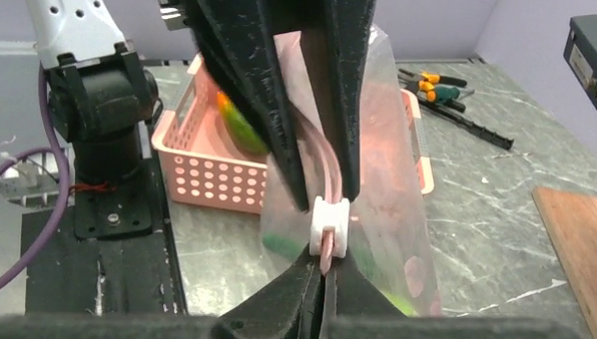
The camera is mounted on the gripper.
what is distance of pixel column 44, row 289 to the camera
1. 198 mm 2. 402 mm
2
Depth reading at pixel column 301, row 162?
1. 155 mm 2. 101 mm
1
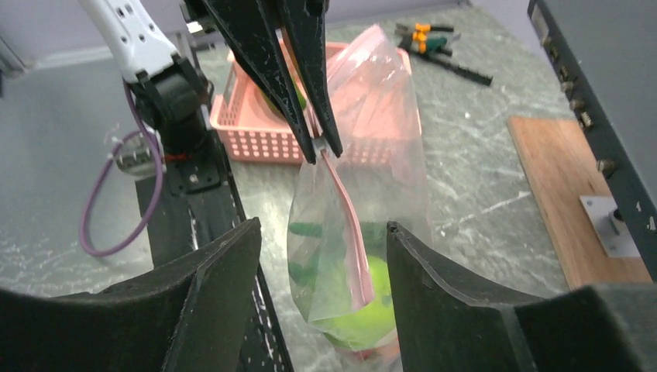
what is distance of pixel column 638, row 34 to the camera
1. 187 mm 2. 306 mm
2
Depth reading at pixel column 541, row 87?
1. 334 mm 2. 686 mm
2
